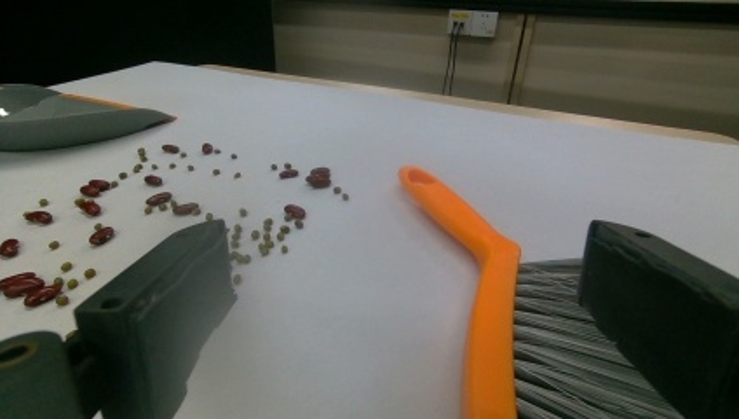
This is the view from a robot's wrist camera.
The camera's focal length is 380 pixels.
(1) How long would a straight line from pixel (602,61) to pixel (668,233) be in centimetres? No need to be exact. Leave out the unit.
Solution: 128
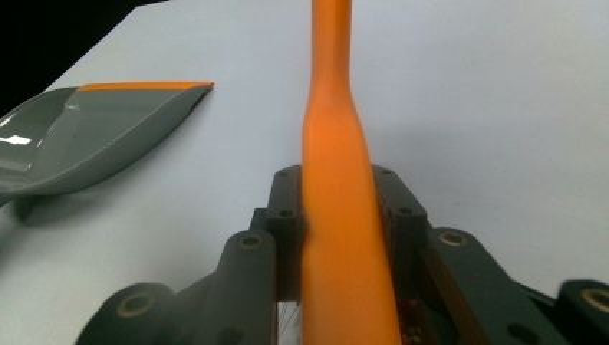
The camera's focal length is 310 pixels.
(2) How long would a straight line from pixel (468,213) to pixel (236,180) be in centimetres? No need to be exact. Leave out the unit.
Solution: 13
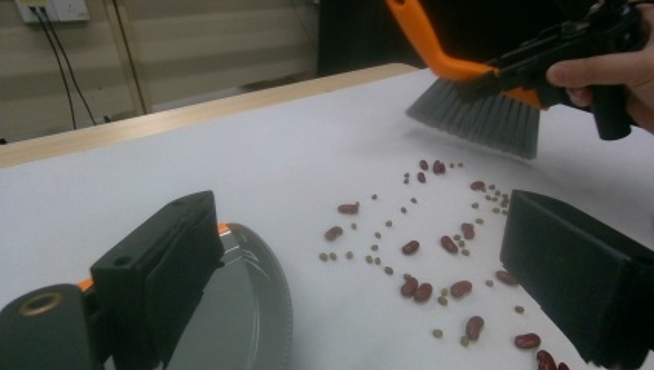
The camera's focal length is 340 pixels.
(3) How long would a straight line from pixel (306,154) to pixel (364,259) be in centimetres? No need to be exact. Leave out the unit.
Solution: 15
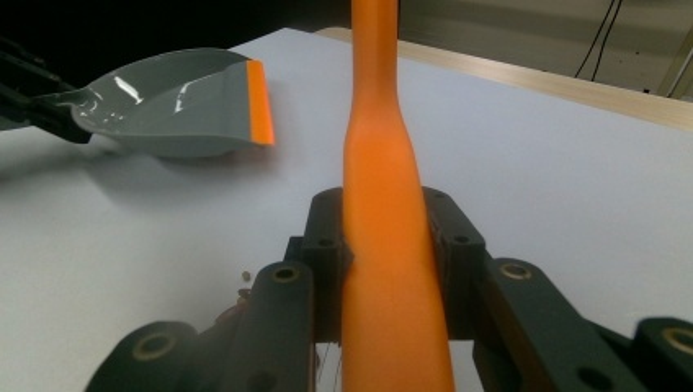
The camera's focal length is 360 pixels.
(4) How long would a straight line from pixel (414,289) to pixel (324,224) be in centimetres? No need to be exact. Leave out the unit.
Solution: 3
